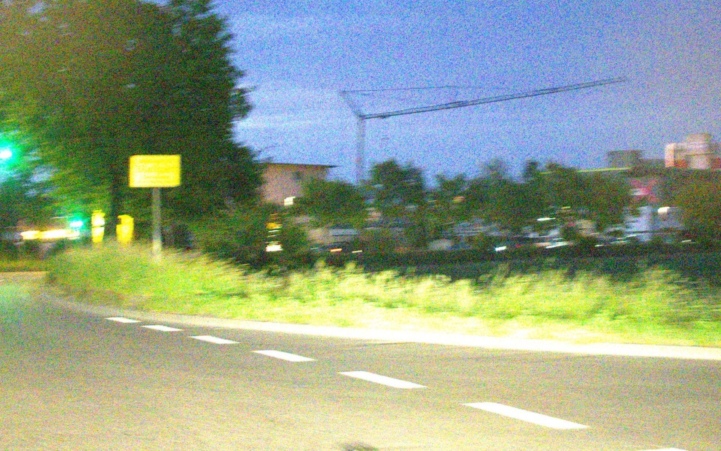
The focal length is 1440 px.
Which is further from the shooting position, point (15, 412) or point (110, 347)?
point (110, 347)

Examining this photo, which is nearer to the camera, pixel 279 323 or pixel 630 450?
pixel 630 450

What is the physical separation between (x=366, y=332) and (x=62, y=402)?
7.03 meters

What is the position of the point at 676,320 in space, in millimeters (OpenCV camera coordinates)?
(3845, 1146, 17560)

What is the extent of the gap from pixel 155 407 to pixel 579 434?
149 inches

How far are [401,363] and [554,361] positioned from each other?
63.4 inches

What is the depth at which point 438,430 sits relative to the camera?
10.4m

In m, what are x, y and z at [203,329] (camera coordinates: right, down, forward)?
(-2.38, 1.56, 21.86)

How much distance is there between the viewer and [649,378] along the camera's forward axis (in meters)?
13.4

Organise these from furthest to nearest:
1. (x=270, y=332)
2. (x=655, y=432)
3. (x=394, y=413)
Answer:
(x=270, y=332) → (x=394, y=413) → (x=655, y=432)

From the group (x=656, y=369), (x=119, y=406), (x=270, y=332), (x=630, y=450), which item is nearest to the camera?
(x=630, y=450)

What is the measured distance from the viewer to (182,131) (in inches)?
1784

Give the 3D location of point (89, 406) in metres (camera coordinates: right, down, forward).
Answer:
(-2.28, 1.51, 12.16)

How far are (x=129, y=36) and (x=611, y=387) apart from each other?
3175 centimetres

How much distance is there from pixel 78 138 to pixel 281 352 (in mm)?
23902

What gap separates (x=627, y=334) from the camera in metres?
16.0

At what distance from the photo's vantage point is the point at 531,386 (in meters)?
13.0

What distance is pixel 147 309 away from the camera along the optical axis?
84.8 feet

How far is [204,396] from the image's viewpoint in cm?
1269

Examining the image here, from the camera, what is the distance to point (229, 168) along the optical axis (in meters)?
45.0

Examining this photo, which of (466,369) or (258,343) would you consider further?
(258,343)

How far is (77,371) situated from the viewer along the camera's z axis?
15.1m

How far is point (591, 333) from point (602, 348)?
1.89 ft
